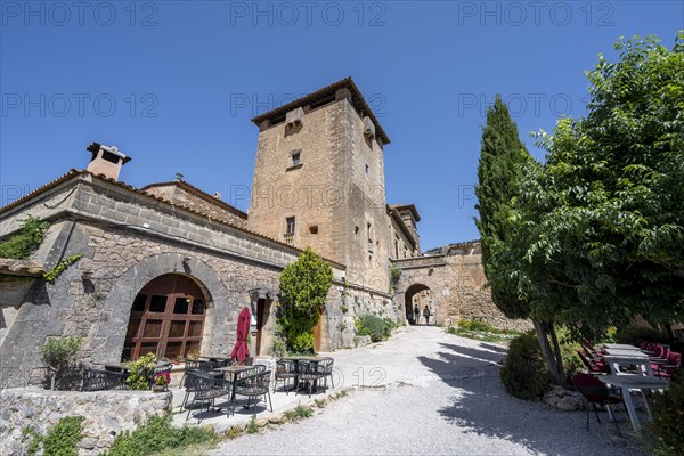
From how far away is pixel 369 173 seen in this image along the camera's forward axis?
18.0 meters

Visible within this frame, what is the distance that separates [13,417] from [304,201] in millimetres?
12351

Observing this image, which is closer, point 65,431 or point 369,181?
point 65,431

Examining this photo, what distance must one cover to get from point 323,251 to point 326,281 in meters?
4.06

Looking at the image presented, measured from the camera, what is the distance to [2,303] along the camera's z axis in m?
4.87

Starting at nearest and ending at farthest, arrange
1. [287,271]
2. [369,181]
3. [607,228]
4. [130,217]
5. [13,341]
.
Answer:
[607,228], [13,341], [130,217], [287,271], [369,181]

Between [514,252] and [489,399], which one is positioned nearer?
[514,252]

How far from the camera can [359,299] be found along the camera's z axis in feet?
48.1

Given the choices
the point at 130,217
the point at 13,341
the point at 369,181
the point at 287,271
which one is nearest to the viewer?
the point at 13,341

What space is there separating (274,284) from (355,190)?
24.5ft

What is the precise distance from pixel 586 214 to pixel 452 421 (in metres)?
4.12

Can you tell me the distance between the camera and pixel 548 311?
450 centimetres

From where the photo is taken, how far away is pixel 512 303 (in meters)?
7.84

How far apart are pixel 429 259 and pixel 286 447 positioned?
55.9 feet

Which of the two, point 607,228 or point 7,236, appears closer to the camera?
point 607,228

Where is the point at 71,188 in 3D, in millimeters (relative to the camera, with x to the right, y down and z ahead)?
(-5254, -763, 5754)

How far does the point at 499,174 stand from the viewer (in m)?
8.20

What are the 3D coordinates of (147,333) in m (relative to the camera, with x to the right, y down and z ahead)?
(-4.27, 2.32, 6.51)

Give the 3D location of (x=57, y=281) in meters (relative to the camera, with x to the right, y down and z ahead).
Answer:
(-4.98, 0.93, 5.19)

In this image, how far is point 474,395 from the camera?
6.83 m

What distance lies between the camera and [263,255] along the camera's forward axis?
382 inches

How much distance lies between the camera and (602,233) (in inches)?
142

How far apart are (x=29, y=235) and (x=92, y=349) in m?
2.52
